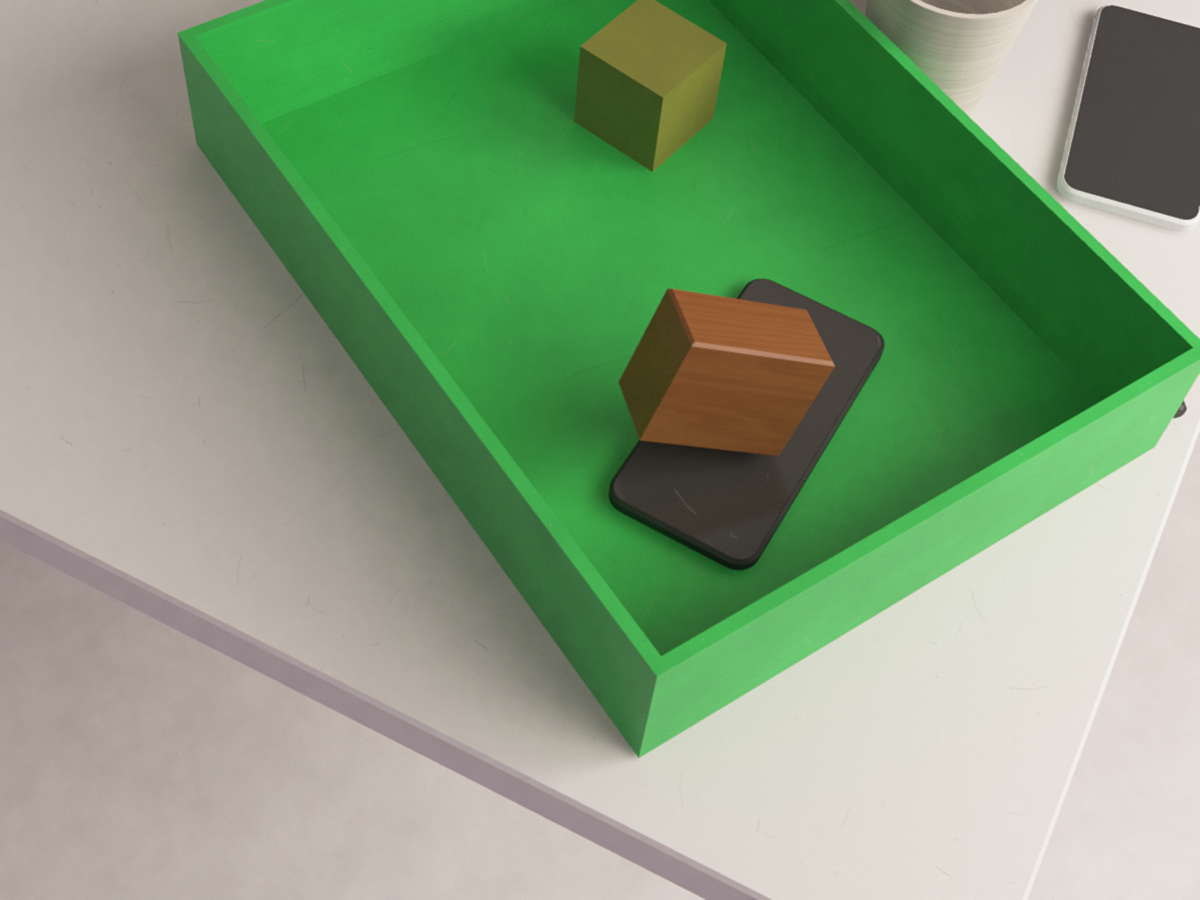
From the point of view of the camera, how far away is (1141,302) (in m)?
0.770

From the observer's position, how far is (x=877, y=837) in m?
0.695

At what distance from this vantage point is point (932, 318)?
0.846 meters

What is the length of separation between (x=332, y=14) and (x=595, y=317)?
0.671 ft

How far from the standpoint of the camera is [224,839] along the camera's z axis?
1.374 m

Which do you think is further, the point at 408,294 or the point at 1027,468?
the point at 408,294

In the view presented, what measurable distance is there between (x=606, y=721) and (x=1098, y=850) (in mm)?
849

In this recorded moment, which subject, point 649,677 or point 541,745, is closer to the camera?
point 649,677

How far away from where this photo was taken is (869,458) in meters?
0.796

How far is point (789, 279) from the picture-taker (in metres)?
0.853

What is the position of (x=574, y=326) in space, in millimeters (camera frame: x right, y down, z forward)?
(-12, -60, 826)

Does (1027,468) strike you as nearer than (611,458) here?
Yes

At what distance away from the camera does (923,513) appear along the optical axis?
0.694 meters

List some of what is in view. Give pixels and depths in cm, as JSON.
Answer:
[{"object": "block", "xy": [724, 373], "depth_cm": 72.6}]

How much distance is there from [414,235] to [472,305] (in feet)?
0.172

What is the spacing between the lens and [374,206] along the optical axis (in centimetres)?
86.0

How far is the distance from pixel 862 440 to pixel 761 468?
0.184 ft

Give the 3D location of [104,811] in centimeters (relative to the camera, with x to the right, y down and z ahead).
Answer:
(-39.9, 29.1, 137.9)
